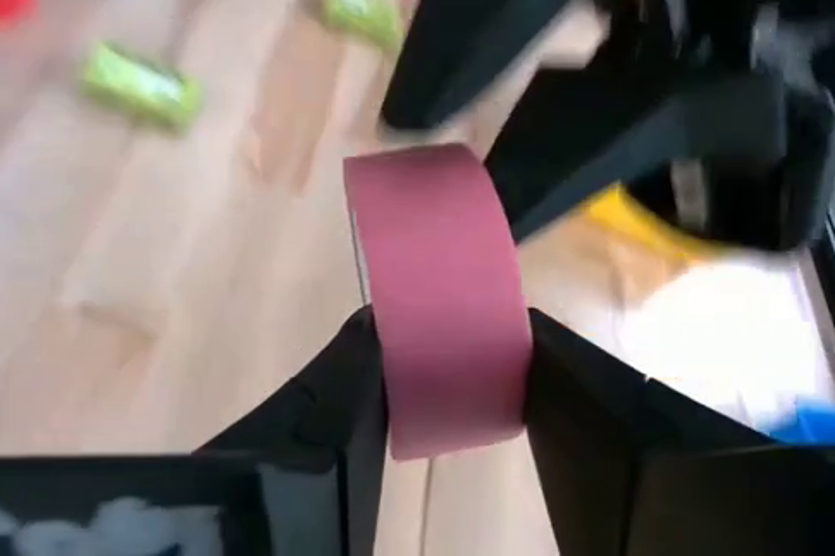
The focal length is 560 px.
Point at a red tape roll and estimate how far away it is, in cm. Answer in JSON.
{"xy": [436, 243], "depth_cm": 9.3}
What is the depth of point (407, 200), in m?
0.10
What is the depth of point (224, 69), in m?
0.32
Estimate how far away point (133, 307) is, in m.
0.24
